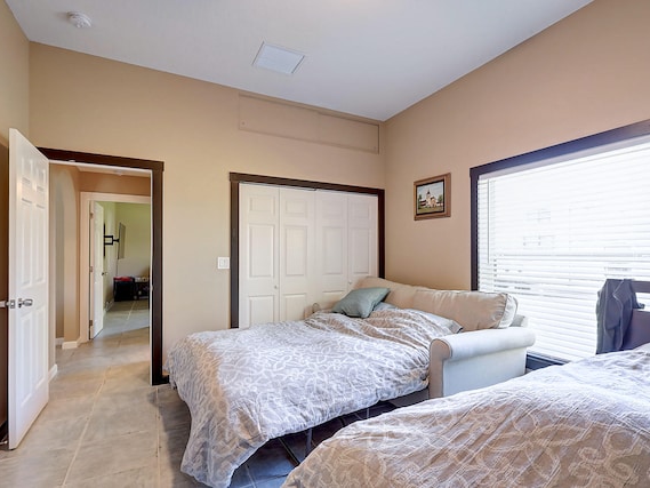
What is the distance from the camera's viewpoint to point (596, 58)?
7.55ft

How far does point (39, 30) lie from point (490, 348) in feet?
13.5

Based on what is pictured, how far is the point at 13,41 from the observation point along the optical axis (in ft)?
8.65

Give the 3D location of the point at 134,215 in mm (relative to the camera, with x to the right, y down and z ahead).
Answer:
(-5164, -777, 9802)

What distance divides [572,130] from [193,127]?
129 inches

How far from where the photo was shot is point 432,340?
249 cm

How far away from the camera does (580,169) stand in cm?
245

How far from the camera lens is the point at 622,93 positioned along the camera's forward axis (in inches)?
85.9

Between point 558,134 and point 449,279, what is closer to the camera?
point 558,134

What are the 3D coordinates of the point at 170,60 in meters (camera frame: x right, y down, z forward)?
(-1.36, -1.64, 3.19)

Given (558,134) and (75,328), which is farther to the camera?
(75,328)

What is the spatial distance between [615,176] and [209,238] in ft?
11.0

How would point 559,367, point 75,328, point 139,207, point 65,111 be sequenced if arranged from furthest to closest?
point 139,207, point 75,328, point 65,111, point 559,367

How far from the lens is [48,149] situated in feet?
9.94

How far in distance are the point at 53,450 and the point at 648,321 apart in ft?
12.0

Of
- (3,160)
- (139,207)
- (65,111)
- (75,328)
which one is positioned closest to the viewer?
(3,160)

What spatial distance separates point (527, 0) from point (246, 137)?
266cm

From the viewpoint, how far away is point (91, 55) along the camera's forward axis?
10.4 ft

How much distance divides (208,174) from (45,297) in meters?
1.68

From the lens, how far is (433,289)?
11.4ft

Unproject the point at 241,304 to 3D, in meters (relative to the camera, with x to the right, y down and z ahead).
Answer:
(-0.85, 0.63, 3.68)

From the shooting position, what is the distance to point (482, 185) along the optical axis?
3173 millimetres

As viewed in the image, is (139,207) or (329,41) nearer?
(329,41)
